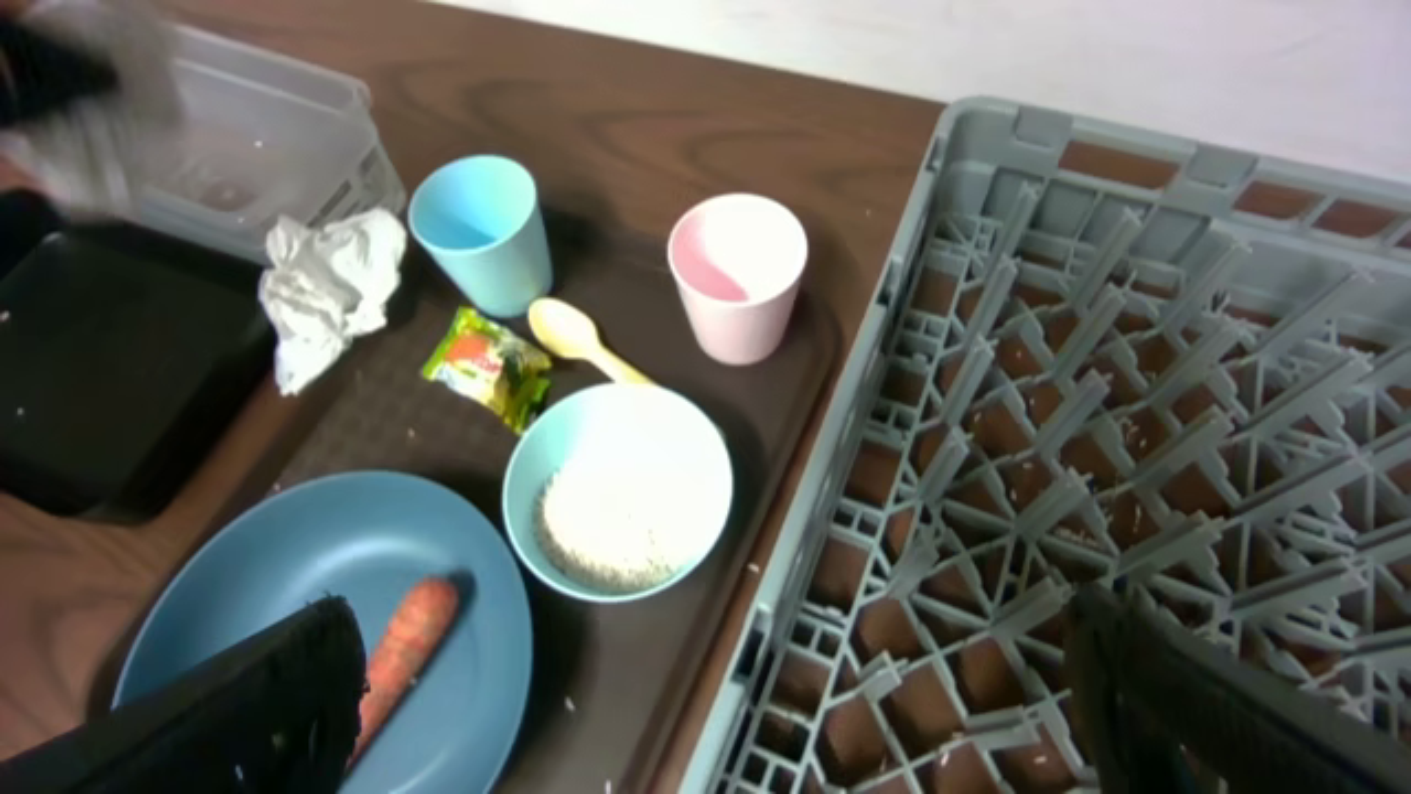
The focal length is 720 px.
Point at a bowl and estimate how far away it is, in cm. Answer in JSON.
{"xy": [629, 433], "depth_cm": 41.4}
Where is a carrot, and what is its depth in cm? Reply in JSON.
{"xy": [424, 616], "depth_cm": 36.8}
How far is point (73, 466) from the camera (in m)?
0.459
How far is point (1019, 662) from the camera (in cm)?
35.1
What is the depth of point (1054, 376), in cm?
41.9
